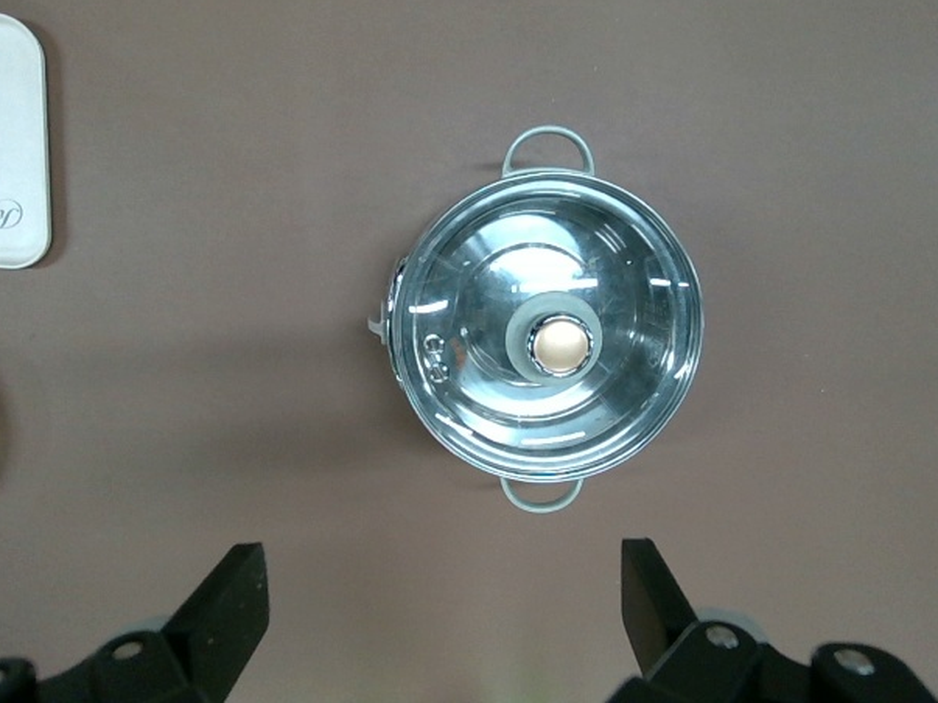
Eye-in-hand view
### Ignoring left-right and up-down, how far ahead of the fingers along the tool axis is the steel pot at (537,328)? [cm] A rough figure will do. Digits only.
26

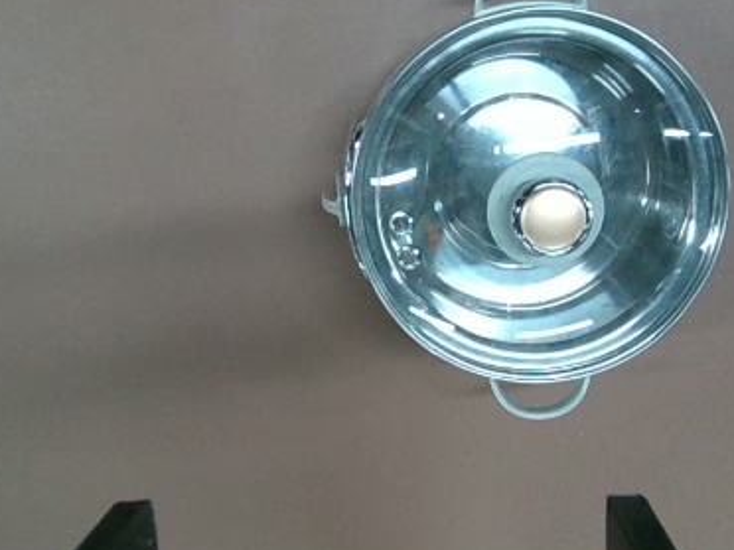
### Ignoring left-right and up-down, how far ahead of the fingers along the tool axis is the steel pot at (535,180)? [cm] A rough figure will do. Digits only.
29

